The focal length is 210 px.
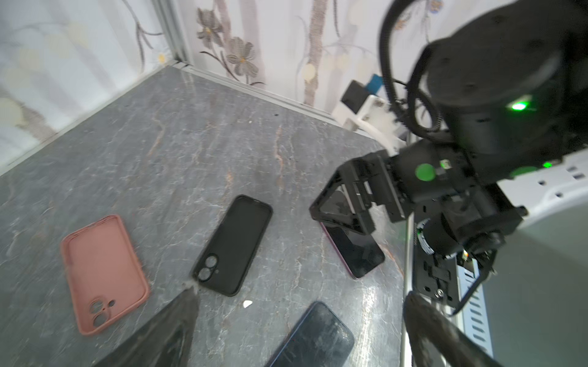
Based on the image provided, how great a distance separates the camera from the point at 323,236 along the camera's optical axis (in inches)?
14.44

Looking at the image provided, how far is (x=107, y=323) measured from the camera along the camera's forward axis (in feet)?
0.857

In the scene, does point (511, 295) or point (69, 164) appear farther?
point (69, 164)

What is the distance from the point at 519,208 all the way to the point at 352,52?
1.415ft

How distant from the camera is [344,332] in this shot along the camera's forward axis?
0.291m

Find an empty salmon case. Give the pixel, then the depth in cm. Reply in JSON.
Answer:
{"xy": [103, 273], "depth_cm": 29.2}

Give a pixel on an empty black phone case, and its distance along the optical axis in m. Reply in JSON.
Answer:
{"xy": [233, 245], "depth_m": 0.338}

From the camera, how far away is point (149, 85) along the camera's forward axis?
20.78 inches

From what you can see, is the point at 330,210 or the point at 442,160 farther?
the point at 330,210

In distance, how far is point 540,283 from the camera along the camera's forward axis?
369mm

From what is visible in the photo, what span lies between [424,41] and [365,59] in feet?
0.405

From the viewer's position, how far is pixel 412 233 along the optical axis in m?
0.390

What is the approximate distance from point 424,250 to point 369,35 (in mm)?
435

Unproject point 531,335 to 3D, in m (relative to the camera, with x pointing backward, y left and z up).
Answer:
(-0.320, -0.359, -0.226)

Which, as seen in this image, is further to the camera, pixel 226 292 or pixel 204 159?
pixel 204 159

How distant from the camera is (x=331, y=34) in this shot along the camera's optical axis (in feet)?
1.582

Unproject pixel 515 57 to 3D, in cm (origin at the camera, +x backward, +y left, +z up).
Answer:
(-9.9, -10.3, 5.6)

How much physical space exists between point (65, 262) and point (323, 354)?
0.383 meters

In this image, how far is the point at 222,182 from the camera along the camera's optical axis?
40.0 cm
